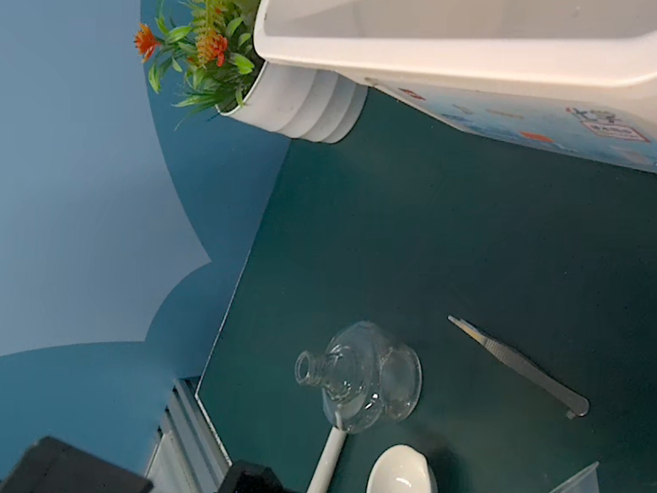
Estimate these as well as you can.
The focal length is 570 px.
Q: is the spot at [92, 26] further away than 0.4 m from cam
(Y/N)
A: Y
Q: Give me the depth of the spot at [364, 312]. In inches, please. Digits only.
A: 19.9
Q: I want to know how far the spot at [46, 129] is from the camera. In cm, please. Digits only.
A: 67.6
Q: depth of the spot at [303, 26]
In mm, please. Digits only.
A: 394
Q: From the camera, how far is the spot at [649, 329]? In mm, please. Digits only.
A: 285
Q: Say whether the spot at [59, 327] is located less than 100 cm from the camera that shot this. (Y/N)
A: Y
